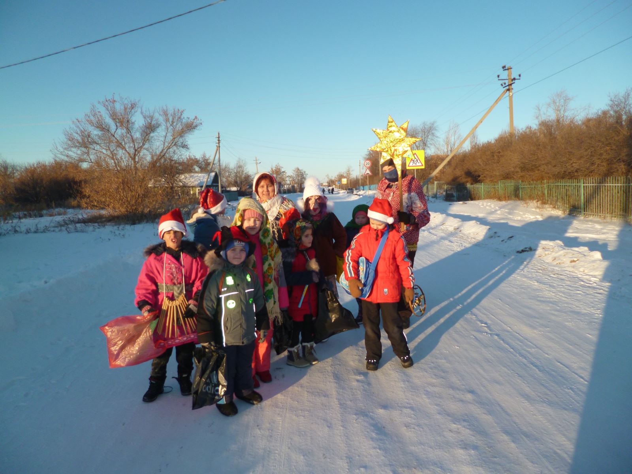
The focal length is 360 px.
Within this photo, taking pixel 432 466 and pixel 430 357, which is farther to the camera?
pixel 430 357

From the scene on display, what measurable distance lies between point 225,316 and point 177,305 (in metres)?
0.53

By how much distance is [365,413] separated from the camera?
3012mm

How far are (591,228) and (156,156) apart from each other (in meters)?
24.2

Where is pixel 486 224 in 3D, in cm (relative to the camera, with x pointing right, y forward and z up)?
(675, 1437, 48)

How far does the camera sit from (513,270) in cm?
722

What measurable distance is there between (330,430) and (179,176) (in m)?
24.6

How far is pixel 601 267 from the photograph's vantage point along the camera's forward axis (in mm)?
6195

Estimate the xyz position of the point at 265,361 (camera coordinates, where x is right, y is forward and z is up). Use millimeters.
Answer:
(-511, 3645, -1251)

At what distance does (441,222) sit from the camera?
15.3m

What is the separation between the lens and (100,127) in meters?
22.2

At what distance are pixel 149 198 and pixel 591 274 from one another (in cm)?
1646

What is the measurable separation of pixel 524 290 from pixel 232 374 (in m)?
4.97

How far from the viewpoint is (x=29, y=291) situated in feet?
18.1

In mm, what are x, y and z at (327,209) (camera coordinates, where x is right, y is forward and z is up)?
(141, 4539, 344)

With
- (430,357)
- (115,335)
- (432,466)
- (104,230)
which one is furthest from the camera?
(104,230)

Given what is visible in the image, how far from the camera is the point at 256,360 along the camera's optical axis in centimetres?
365

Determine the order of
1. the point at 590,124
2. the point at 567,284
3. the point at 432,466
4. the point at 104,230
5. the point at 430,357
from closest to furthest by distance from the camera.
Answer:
the point at 432,466
the point at 430,357
the point at 567,284
the point at 104,230
the point at 590,124

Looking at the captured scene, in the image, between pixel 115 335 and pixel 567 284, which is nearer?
pixel 115 335

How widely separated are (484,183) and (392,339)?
1024 inches

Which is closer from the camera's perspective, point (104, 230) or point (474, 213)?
point (104, 230)

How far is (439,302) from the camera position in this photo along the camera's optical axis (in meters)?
5.64

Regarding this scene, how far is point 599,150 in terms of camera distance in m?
15.4
